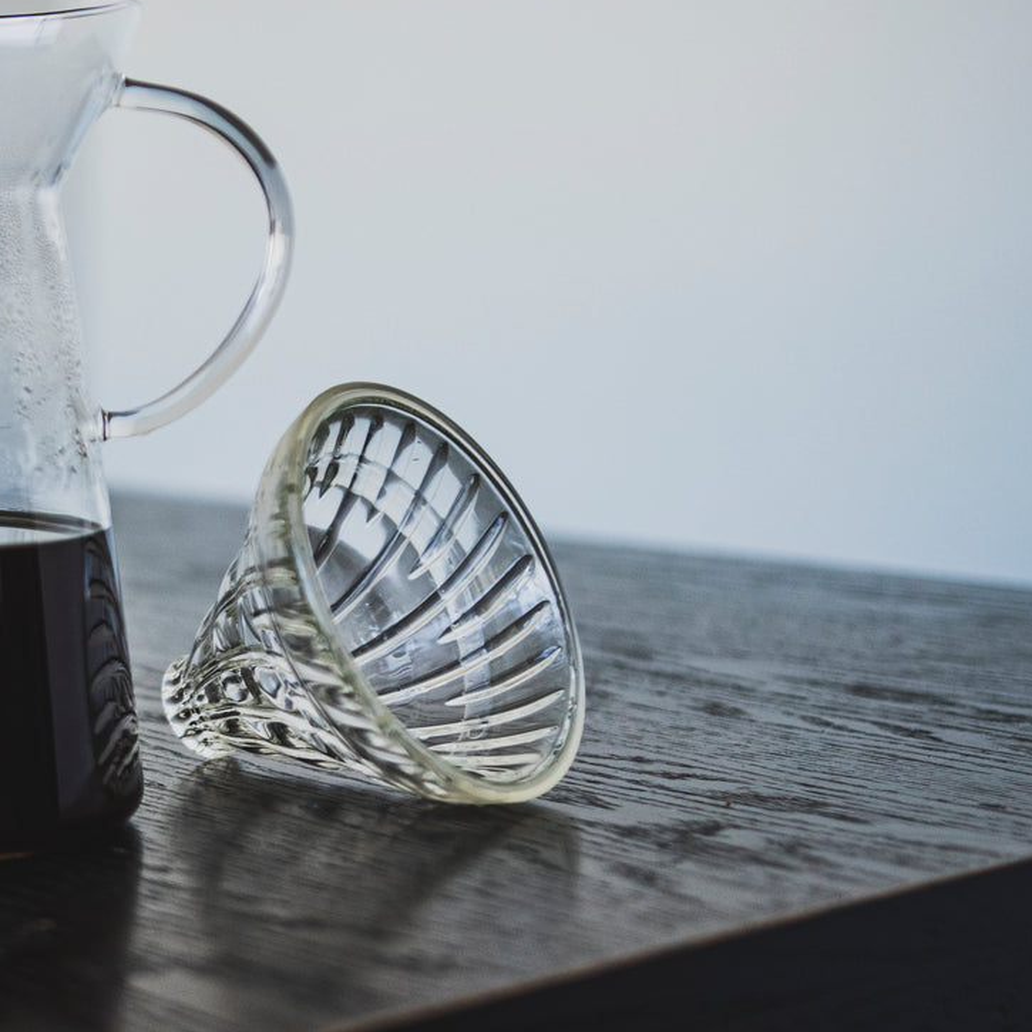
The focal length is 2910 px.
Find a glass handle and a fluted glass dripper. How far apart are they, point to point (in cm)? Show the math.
Glass handle: at (264, 281), depth ≈ 65.1 cm
Fluted glass dripper: at (387, 614), depth ≈ 71.1 cm
Gap across the image ≈ 8.4 cm
Depth gap = 71.1 - 65.1 = 6.0 cm
Total distance = √(gap across the image² + depth gap²) = √(8.4² + 6.0²) = 10.3 cm
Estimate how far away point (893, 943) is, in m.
0.600
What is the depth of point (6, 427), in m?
0.621
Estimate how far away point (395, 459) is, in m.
0.714
